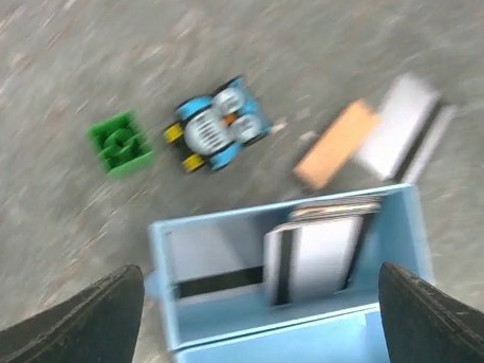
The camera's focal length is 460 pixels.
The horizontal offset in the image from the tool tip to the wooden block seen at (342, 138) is 0.062 m right.
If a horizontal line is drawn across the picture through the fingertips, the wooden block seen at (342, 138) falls above it.
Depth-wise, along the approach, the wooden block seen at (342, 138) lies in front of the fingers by 0.184 m.
